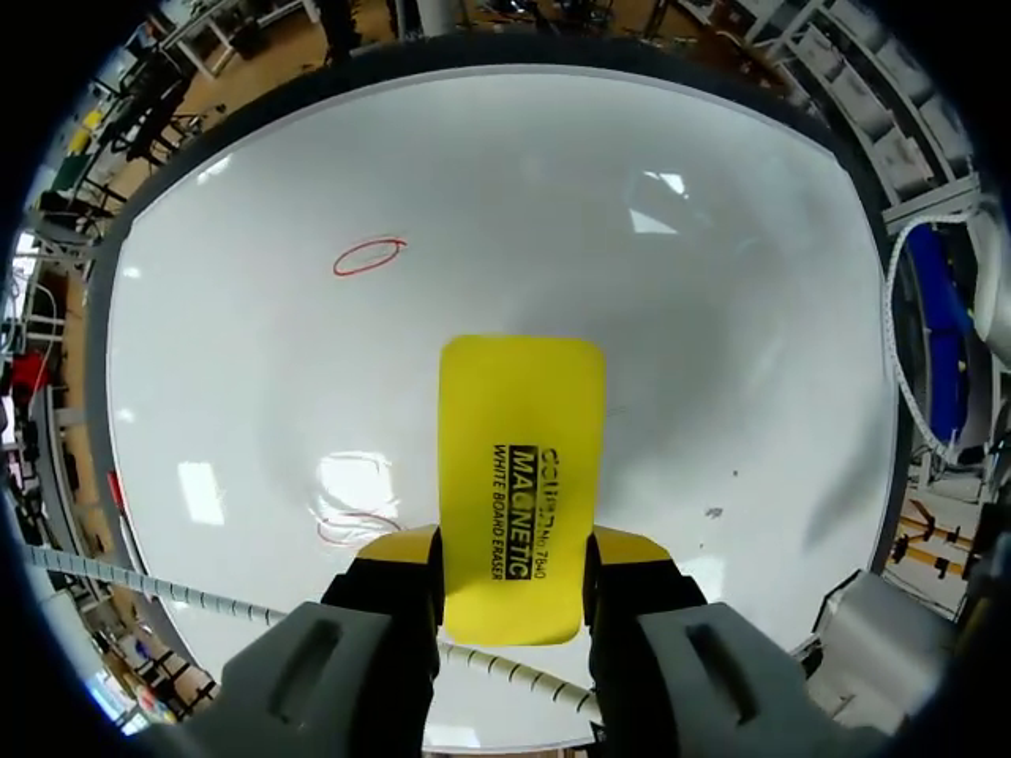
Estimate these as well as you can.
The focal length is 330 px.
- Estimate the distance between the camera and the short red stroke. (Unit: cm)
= 16.2
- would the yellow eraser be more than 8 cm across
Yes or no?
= No
